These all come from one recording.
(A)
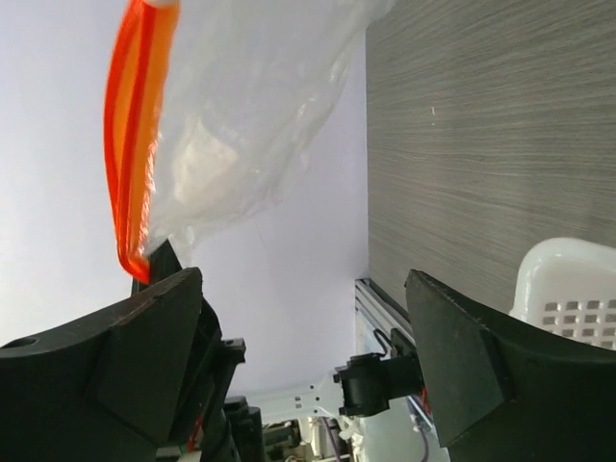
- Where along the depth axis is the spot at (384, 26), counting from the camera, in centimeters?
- Roughly 62.7 cm.
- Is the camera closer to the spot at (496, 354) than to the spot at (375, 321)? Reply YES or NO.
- YES.
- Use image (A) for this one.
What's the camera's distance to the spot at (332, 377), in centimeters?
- Roughly 57.8 cm.
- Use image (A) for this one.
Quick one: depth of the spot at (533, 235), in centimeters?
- Roughly 36.7 cm.
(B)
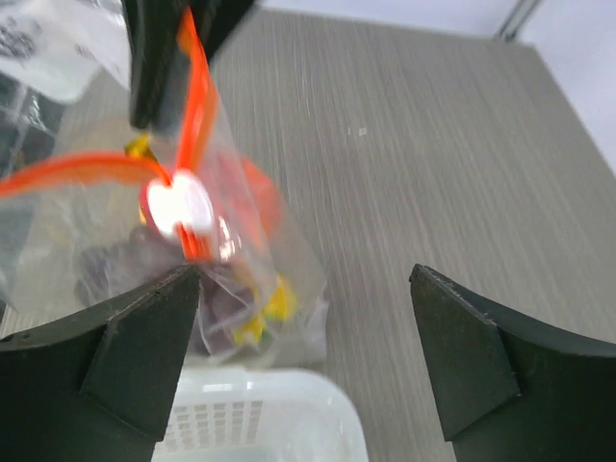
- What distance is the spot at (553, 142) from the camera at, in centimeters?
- Roughly 53.2 cm.
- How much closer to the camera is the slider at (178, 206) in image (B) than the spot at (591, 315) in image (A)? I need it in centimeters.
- 14.9 cm.
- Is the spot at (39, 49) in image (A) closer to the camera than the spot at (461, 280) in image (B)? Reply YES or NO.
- NO.
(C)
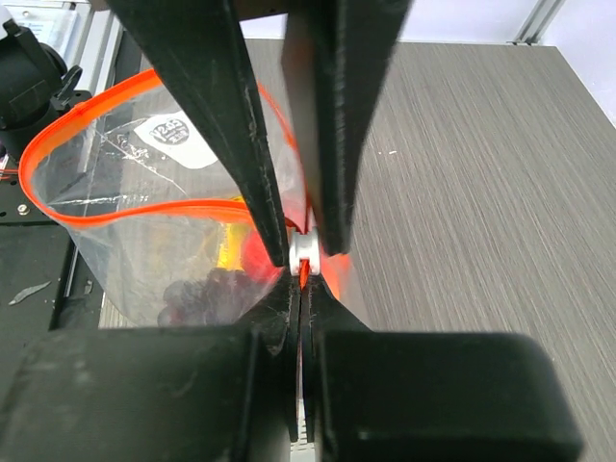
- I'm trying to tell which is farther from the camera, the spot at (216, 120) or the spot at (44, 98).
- The spot at (44, 98).
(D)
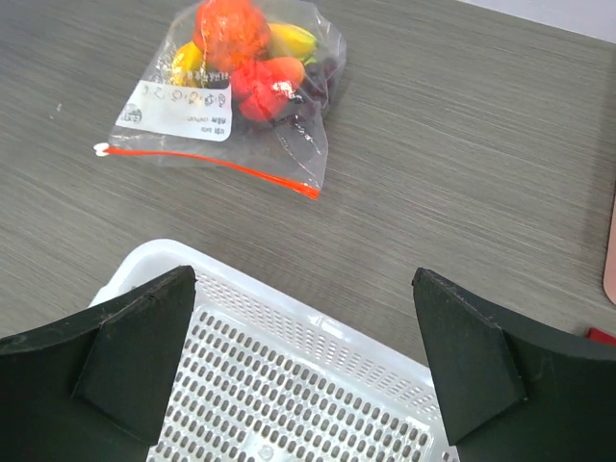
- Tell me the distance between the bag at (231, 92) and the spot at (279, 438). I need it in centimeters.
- Roughly 34.4 cm.
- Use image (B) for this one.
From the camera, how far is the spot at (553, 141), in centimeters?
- Roughly 53.3 cm.
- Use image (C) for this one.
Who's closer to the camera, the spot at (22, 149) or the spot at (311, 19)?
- The spot at (311, 19).
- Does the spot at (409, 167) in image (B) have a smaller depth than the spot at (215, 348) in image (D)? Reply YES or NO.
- NO.
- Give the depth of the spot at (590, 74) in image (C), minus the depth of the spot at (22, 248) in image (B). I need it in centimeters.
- 30.0 cm.
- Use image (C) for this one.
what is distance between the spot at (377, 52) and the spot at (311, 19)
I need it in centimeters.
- Roughly 1.5 cm.
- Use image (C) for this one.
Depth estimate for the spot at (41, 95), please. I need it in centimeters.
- Roughly 35.0 cm.
